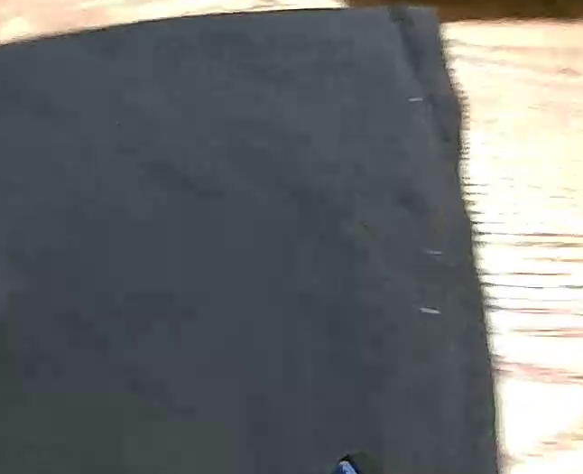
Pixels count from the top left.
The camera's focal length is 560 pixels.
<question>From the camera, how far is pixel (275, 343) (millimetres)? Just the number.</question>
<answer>148</answer>
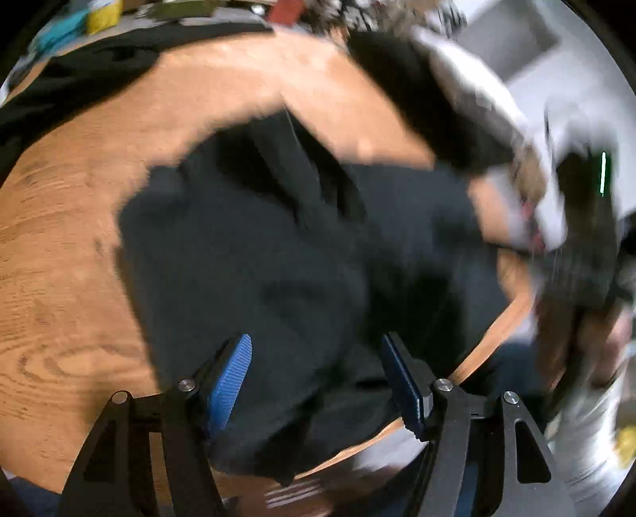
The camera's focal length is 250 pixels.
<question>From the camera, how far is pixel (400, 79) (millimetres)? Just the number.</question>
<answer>312</answer>
